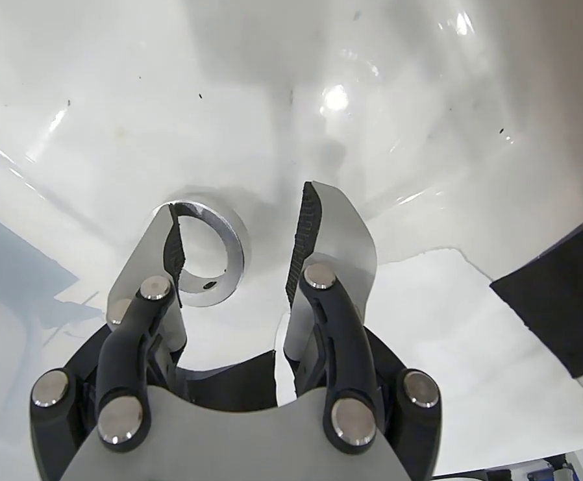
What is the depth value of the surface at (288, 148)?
~12.3 cm

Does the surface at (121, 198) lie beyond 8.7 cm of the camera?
yes

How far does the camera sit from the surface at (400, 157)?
~12.5 cm

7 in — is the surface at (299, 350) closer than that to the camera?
yes

